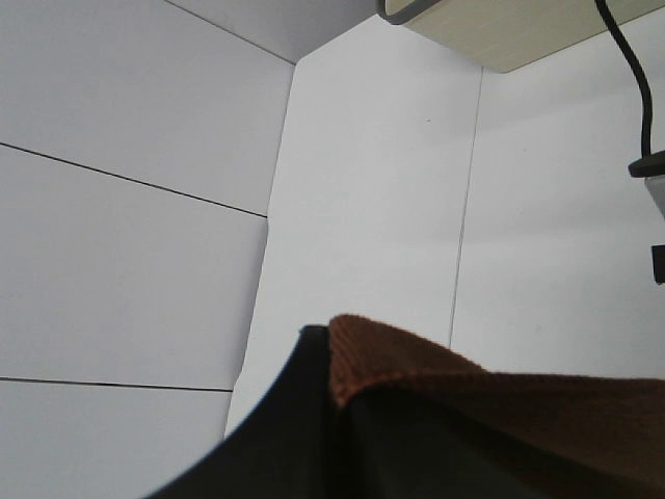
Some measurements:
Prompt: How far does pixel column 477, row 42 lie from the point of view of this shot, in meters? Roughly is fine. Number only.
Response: 0.67

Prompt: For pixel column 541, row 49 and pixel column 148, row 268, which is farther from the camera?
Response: pixel column 148, row 268

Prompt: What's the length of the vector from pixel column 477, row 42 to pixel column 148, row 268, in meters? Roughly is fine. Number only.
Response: 0.73

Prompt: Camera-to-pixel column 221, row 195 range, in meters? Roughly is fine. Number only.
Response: 1.13

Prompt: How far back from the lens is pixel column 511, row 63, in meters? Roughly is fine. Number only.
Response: 0.72

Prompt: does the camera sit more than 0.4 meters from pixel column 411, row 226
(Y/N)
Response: Y

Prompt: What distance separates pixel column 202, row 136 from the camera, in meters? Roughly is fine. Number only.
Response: 1.10

